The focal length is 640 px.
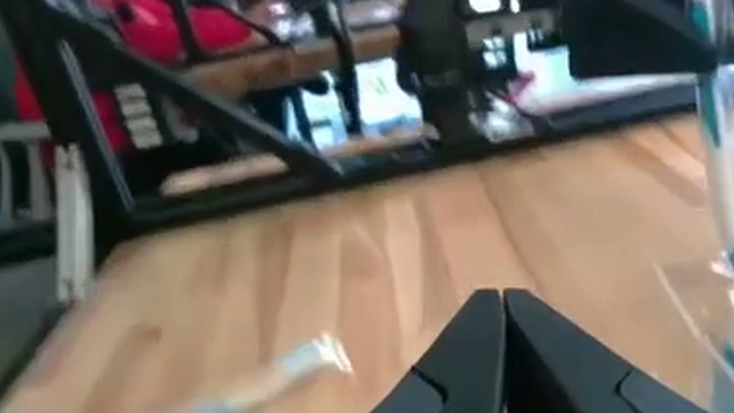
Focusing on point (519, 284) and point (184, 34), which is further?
point (184, 34)

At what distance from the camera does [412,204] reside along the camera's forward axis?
1.956 feet

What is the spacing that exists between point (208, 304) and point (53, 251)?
264 millimetres

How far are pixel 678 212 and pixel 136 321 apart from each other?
0.425 m

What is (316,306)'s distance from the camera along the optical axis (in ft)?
1.546

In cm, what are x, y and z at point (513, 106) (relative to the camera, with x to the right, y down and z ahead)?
(16.5, -11.2, 70.1)

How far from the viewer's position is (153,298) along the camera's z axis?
54.6cm

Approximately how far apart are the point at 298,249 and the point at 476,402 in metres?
0.506

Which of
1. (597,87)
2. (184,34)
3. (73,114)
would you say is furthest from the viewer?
(184,34)

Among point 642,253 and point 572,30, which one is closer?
point 572,30

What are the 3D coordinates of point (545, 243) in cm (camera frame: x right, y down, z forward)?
(13.5, 2.8, 47.0)

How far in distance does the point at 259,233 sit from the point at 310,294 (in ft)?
0.487

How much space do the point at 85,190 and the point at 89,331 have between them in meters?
0.167

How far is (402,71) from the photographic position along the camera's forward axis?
65.4 centimetres

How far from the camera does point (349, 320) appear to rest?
1.454ft

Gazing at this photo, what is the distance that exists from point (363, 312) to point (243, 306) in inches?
4.07

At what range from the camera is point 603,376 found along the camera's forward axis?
7.0cm

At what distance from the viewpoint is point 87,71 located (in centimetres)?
63.3

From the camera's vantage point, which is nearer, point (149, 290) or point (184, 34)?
point (149, 290)

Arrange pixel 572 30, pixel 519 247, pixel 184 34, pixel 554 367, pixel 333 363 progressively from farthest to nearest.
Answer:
pixel 184 34 > pixel 519 247 > pixel 333 363 > pixel 572 30 > pixel 554 367

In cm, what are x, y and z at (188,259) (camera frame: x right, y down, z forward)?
(-15.8, 4.8, 60.0)

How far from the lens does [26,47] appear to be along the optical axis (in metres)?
0.605

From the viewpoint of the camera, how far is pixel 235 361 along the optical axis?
1.410 ft
